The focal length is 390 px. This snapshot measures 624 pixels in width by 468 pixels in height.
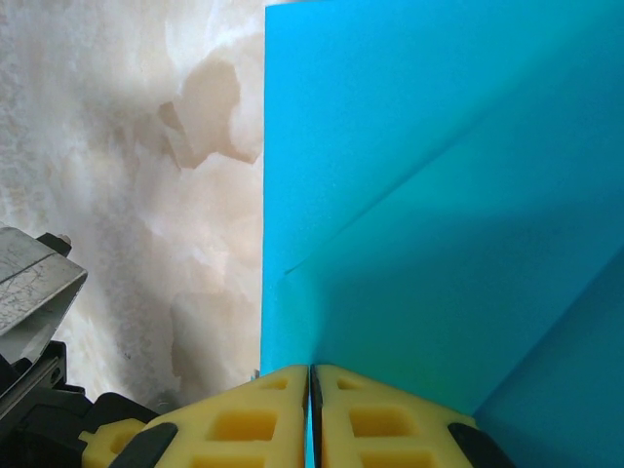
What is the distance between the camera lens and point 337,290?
0.082 meters

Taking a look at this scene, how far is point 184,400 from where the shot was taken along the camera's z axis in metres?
0.149

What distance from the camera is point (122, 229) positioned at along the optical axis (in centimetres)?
15.6

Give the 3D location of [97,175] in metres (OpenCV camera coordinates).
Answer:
(-0.092, -0.027, 0.163)

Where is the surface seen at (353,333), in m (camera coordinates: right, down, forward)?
(0.009, 0.020, 0.081)

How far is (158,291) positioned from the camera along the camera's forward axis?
14.5 centimetres

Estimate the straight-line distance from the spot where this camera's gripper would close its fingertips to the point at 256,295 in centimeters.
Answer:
2.8

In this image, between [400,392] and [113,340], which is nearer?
[400,392]

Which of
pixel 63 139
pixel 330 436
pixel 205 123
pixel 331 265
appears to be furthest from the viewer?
pixel 63 139

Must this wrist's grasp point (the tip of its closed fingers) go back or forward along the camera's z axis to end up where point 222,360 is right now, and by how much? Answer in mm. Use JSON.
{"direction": "forward", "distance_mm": 31}

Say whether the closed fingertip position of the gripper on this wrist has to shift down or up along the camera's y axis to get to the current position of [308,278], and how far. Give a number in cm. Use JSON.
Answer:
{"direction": "up", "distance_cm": 2.6}

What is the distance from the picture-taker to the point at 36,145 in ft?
0.691

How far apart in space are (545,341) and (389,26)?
2.20 inches

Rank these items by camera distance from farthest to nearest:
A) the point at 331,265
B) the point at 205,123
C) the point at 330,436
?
the point at 205,123 → the point at 331,265 → the point at 330,436

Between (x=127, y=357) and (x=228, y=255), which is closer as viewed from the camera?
(x=228, y=255)

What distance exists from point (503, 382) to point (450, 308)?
0.014 meters

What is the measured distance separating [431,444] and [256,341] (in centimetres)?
6.2

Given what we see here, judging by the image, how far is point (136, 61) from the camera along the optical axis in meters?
0.123

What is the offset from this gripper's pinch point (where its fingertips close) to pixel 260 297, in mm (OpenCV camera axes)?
(-15, -19, 11)

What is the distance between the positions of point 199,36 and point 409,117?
67mm

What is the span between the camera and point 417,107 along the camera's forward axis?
0.063 metres

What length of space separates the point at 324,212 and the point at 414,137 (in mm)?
25

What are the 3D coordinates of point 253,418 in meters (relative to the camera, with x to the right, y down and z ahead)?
(-0.011, 0.033, 0.069)

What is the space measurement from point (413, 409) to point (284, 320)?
0.039 meters

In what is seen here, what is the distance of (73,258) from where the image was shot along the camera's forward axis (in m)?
0.206

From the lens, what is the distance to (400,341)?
74 millimetres

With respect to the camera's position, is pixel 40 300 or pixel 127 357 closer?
pixel 40 300
